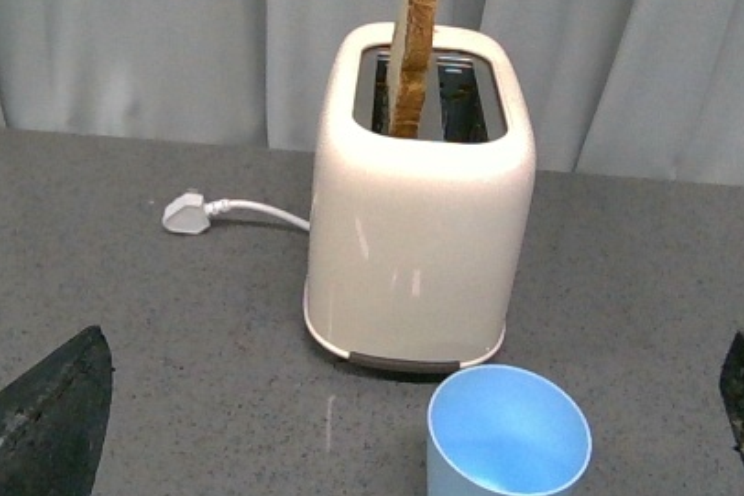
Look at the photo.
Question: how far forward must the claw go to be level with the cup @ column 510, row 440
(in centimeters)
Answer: I'd say 19.9 centimeters.

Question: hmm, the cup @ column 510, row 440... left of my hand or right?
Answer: For the cup @ column 510, row 440, it's right.

